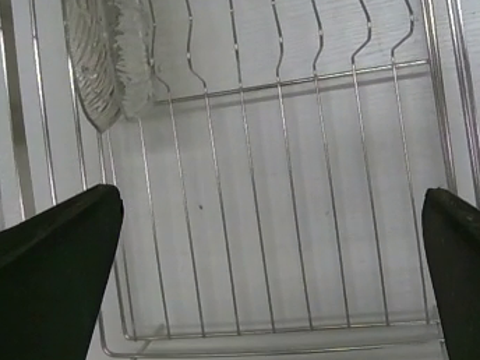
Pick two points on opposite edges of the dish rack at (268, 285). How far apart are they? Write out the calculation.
Actual size ≈ 35.2 cm
Edge pixels: (11, 130), (470, 81)
Size in the image = √((470 − 11)² + (130 − 81)²) = 462 px
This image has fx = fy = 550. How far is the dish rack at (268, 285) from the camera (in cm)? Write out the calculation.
Depth = focal length × actual size ÷ size in the image = 550 × 35.2 ÷ 462 = 41.9 cm
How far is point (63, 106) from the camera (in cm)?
49.6
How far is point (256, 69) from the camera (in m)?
0.456
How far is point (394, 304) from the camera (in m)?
0.433
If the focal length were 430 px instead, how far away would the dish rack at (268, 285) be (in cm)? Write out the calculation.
Depth = focal length × actual size ÷ size in the image = 430 × 35.2 ÷ 462 = 32.8 cm
